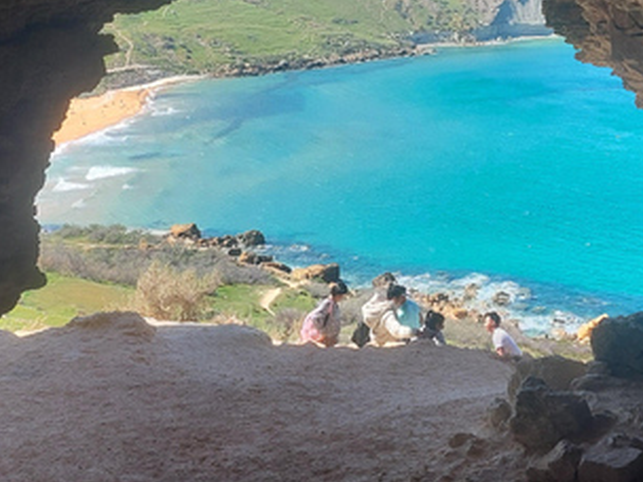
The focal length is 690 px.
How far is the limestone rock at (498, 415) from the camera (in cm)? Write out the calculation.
Endpoints: (500, 397), (500, 429)
Real size ≈ 31.0 cm
Size in the image = 429 - 397 = 32 px
Depth = focal length * real size / size in the image = 690 * 31.0 / 32 = 668.4 cm
